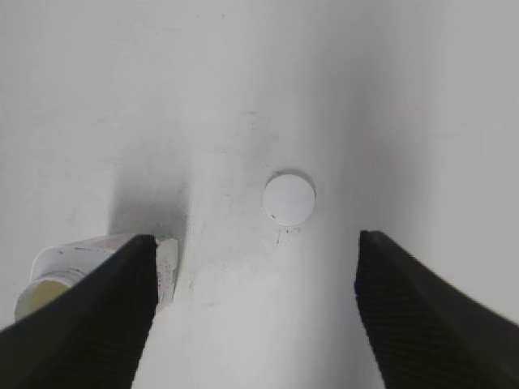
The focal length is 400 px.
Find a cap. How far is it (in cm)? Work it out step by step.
Position in the image: (289, 198)
Edges: (289, 169), (289, 227)
Size in the image = 227 - 169 = 58 px
True size: about 4.3 cm
Distance from the camera = focal length * true size / size in the image = 400 * 4.3 / 58 = 29.7 cm
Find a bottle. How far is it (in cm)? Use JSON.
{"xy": [61, 271], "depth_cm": 20.3}
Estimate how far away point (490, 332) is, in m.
0.070
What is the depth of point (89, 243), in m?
0.231
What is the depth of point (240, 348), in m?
0.305
